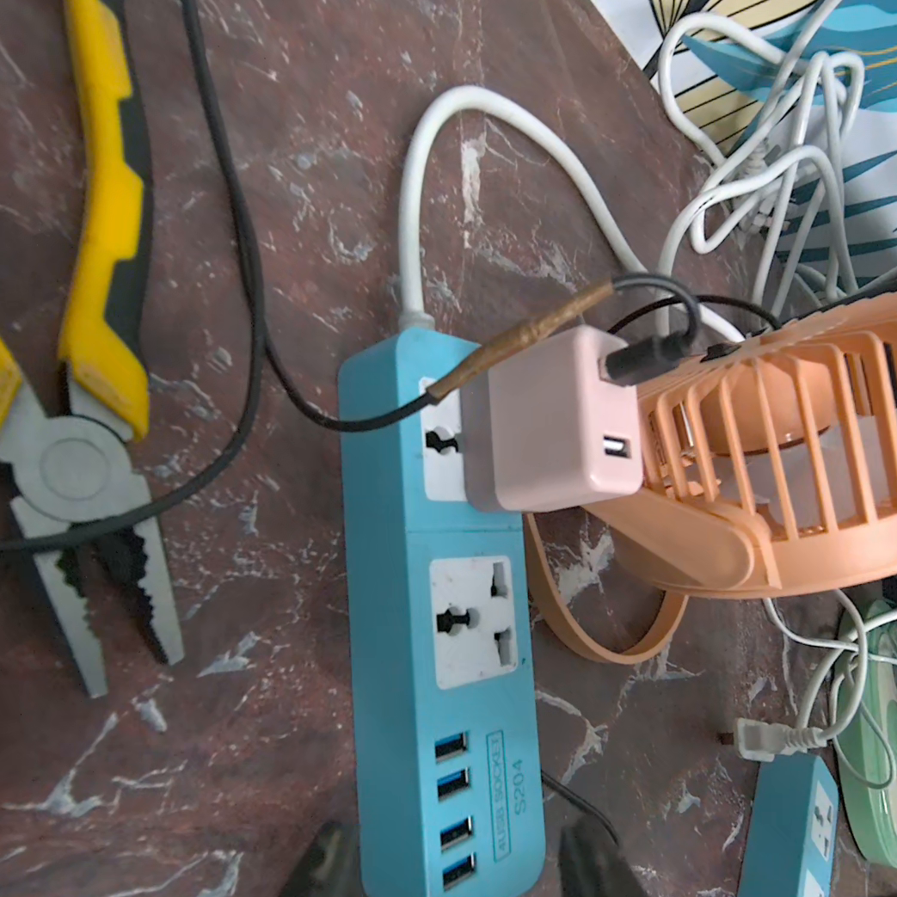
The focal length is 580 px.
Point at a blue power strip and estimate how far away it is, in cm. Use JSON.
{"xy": [451, 807], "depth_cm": 15.9}
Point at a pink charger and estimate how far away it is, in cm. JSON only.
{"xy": [554, 427], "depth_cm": 15.0}
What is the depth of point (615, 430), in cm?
14.9
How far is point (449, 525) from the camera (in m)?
0.17
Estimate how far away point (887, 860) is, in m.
0.48
